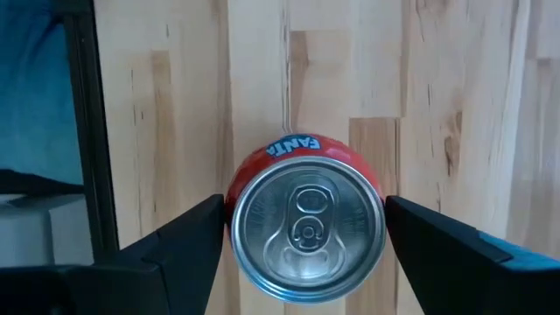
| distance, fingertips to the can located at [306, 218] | 0.8 centimeters |
